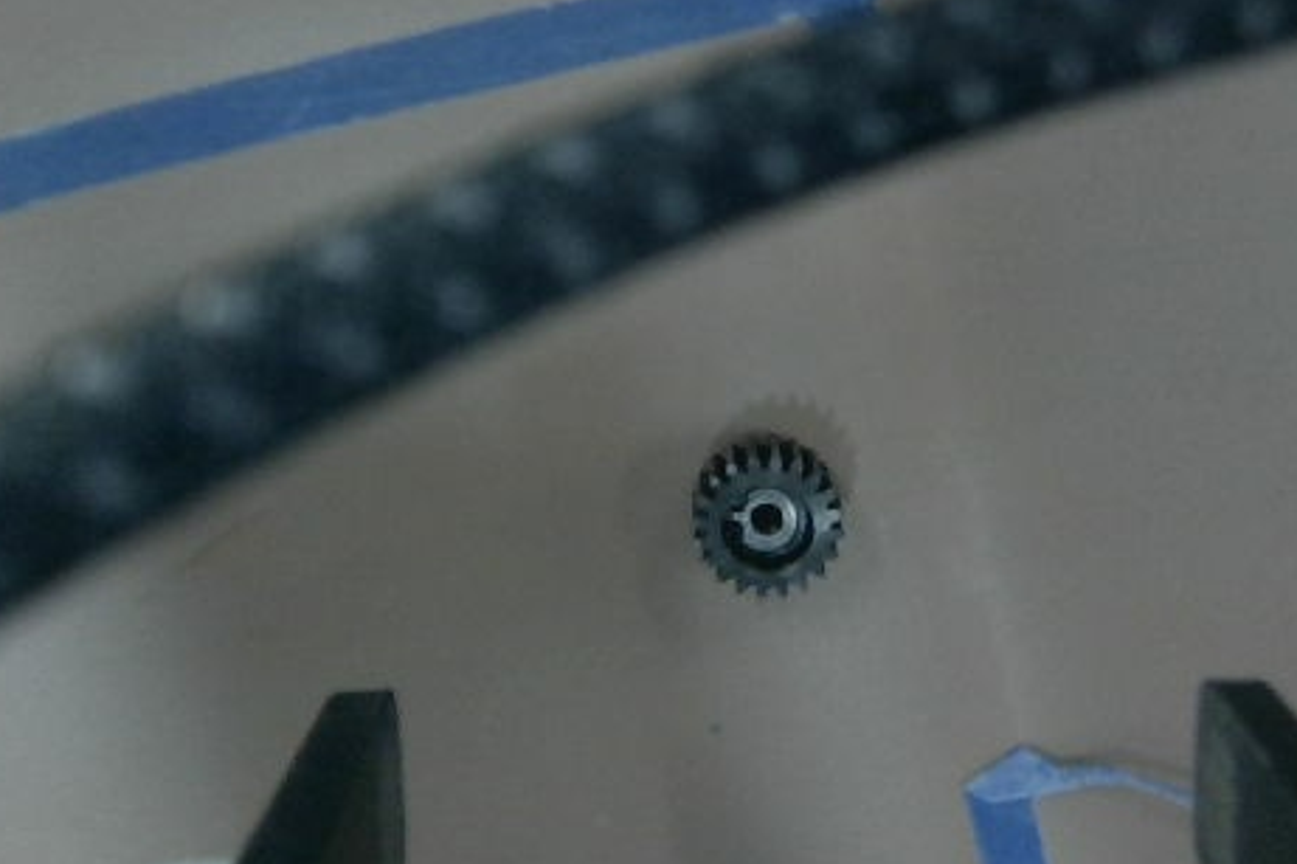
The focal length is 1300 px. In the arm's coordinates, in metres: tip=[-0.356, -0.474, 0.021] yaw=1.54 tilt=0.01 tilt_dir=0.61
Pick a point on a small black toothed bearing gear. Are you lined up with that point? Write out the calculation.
Small black toothed bearing gear: at (766, 493)
Where the gripper would land: (770, 595)
Error right in the image ≈ -0.001 m
Error up in the image ≈ 0.018 m
Image right, in the arm's axes = (cos(yaw), sin(yaw)) = (cos(1.54), sin(1.54)) = (0.031, 1.000)
Image up, in the arm's axes = (-sin(yaw), cos(yaw)) = (-1.000, 0.031)
Move = error right × image right + error up × image up = -0.001 × (0.031, 1.000) + 0.018 × (-1.000, 0.031) = (-0.018, 0.000) m
Target = tip + move = (-0.356, -0.474) + (-0.018, 0.000) = (-0.374, -0.474) m
Length of the move = √((-0.018)² + 0.000²) = 0.018 m
Lined up (within 0.02 m)? 0.018 < 0.02, so yes
